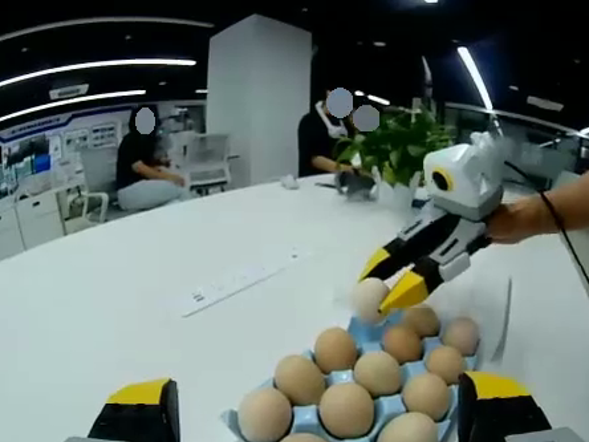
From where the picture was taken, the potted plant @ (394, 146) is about 30 in away.
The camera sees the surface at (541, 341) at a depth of 10 in.
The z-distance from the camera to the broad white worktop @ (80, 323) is 12 in.
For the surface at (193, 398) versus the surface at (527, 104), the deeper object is the surface at (527, 104).
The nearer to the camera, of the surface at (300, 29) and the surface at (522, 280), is the surface at (522, 280).
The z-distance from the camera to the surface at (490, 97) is 140 in.
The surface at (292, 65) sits 132 in from the camera.
